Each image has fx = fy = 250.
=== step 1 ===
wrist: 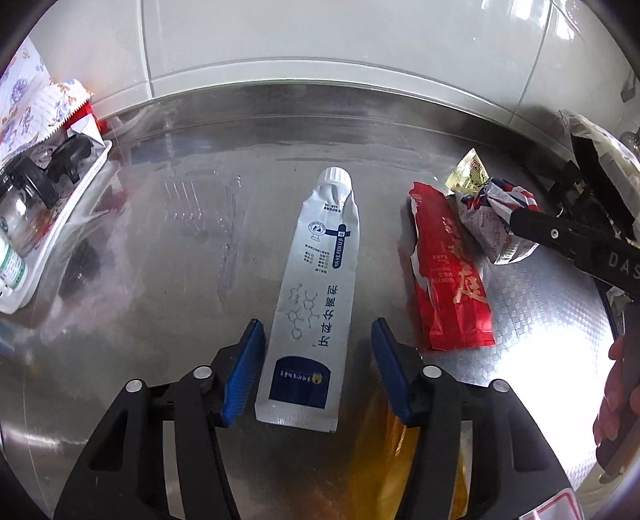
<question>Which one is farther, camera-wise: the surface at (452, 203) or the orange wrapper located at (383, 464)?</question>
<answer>The surface at (452, 203).</answer>
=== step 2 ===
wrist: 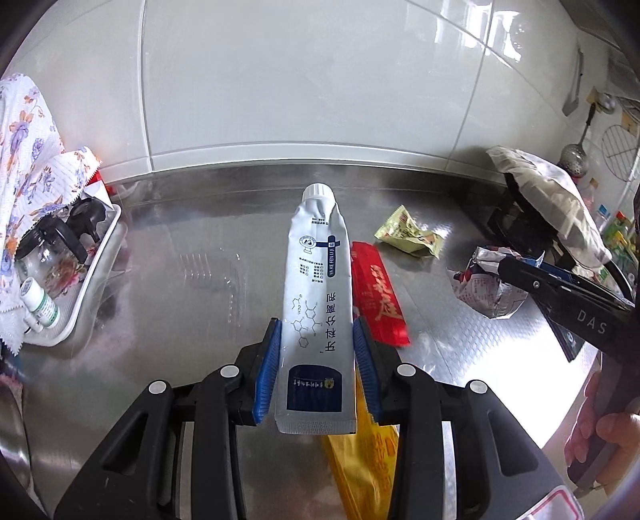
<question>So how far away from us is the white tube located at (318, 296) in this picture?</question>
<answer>About 5.2 inches.</answer>
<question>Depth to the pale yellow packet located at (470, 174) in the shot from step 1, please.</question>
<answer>About 8.4 inches.</answer>
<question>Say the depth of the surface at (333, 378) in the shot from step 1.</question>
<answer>About 4.2 inches.</answer>
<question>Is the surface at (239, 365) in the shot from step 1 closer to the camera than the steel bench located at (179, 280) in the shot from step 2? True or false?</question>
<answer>True.</answer>
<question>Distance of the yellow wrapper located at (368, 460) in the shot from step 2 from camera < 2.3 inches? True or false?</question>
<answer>False.</answer>
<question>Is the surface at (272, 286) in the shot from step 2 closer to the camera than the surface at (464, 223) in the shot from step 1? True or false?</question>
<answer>False.</answer>
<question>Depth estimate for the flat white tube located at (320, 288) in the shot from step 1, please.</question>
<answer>About 5.2 inches.</answer>
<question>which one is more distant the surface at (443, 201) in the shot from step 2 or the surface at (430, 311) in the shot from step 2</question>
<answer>The surface at (443, 201) in the shot from step 2.</answer>
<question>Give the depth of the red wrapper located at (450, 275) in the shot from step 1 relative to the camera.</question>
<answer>About 5.6 inches.</answer>
